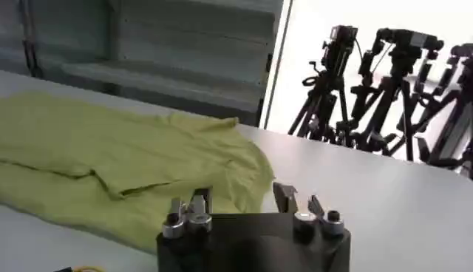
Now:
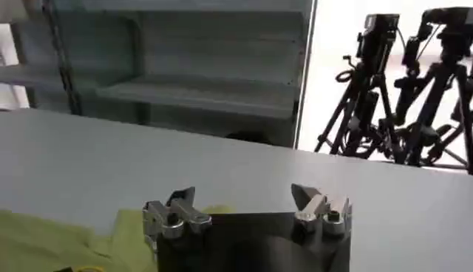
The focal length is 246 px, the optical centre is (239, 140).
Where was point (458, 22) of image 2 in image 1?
[405, 43]
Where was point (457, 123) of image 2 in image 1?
[402, 133]
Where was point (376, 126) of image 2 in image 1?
[334, 128]
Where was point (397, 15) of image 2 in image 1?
[356, 28]
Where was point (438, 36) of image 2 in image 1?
[389, 53]
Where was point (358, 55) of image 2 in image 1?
[322, 62]
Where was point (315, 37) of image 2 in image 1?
[286, 42]
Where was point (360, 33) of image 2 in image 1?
[325, 42]
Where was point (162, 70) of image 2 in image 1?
[136, 57]
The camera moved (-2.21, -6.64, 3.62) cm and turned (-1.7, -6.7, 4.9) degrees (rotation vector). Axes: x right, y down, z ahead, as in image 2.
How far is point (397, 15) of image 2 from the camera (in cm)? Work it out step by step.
Same point in image 1: (356, 28)
Lens distortion: small
Corrected for the turn = (356, 28) rotated by (1.7, 6.7, -4.9) degrees = (384, 0)
Shift in y = 0 - 15 = -15 px
Pixels from centre = 0 - 140 = -140 px
Depth = (focal length * move down - pixels from centre * move ahead) / shift = (246 * (-6.64) - (-140) * 3.62) / (-15) = (-1633.44 - (-506.8)) / (-15) = -1126.64 / (-15) = 75.1 cm
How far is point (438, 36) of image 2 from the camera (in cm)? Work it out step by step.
Same point in image 1: (389, 53)
Lens distortion: small
Corrected for the turn = (389, 53) rotated by (1.7, 6.7, -4.9) degrees = (424, 22)
Shift in x = 424 - 438 = -14 px
Pixels from centre = 424 - 239 = 185 px
Depth = (focal length * move right - pixels from centre * move ahead) / shift = (246 * (-2.21) - 185 * 3.62) / (-14) = (-543.66 - 669.7) / (-14) = -1213.36 / (-14) = 86.7 cm
